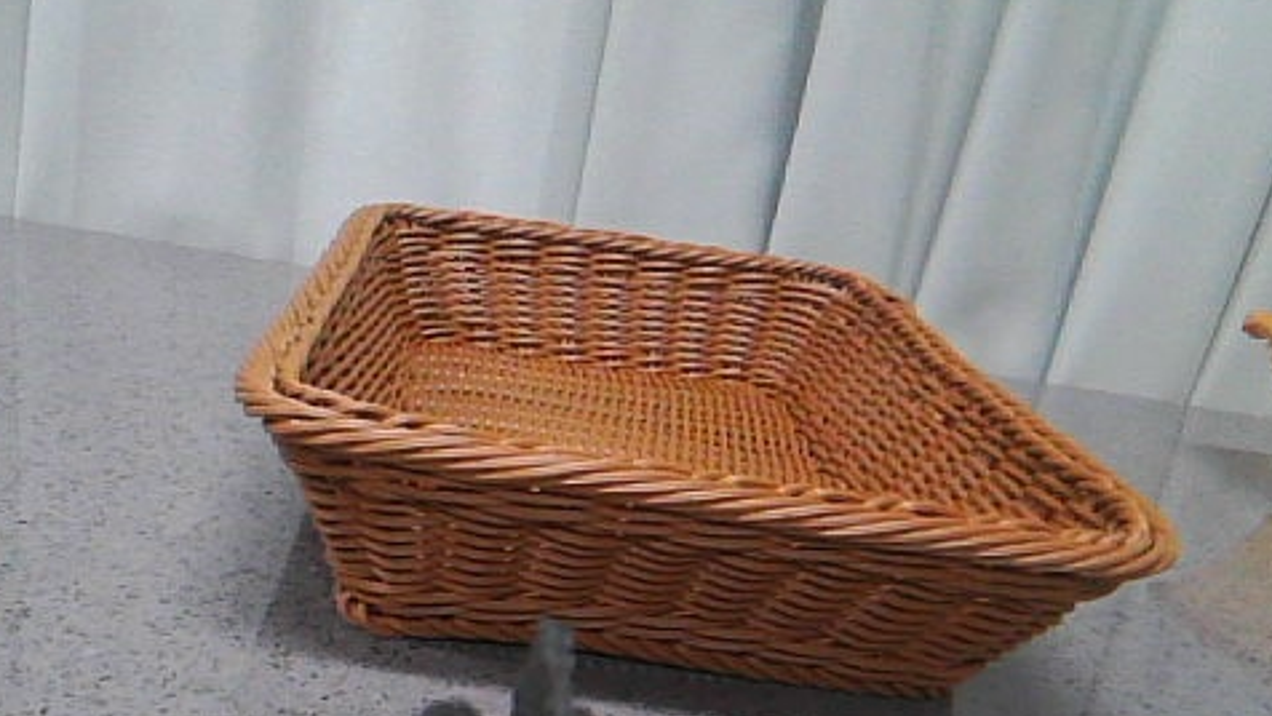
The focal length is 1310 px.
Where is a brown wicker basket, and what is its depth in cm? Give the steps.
Location: (680, 565)
Endpoints: (239, 400), (1165, 515)
Apparent span = √((1165 - 239)² + (515 - 400)²) = 933 px
Physical span ≈ 24.0 cm
Depth = focal length × physical span / apparent span = 1310 × 24.0 / 933 = 33.7 cm
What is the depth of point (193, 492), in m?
0.428
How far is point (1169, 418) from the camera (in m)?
0.776
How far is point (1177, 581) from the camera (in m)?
0.505
